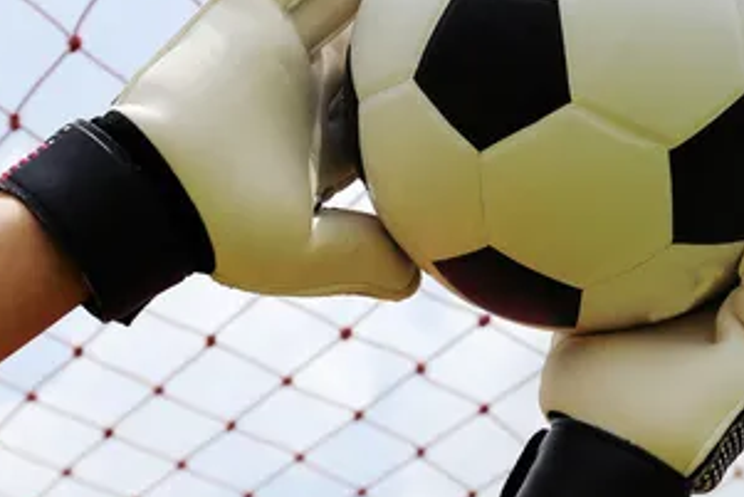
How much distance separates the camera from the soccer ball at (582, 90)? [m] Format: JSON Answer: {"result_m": 1.02}
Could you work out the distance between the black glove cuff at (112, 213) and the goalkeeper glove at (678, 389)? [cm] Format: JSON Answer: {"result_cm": 27}
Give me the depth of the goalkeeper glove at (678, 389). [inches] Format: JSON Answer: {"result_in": 40}
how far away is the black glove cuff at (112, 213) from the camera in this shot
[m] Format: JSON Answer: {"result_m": 1.00}
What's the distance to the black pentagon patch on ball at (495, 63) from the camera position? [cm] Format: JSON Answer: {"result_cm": 103}
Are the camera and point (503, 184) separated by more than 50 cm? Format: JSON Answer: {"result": true}
